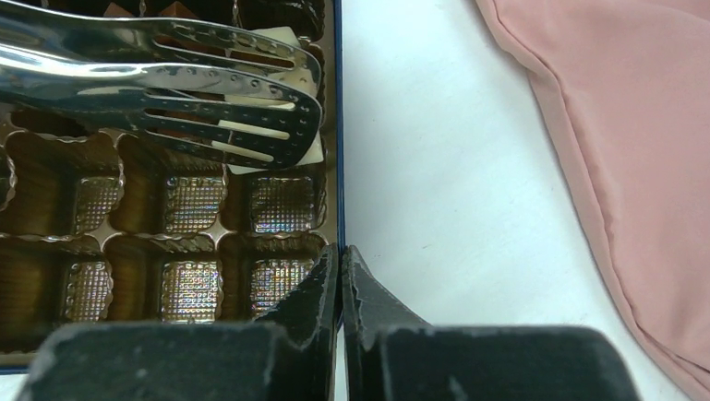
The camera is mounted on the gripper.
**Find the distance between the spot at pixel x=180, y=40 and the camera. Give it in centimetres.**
Around 12.3 centimeters.

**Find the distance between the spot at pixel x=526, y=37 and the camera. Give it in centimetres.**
Around 26.1 centimeters.

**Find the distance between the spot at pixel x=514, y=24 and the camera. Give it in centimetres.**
Around 26.1 centimeters.

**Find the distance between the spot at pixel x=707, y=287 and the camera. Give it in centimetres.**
Around 24.0 centimeters.

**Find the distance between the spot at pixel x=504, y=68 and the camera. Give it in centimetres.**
Around 27.7 centimeters.

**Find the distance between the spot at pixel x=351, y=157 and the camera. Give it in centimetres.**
Around 24.4 centimeters.

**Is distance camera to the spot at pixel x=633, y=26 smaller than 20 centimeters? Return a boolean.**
False

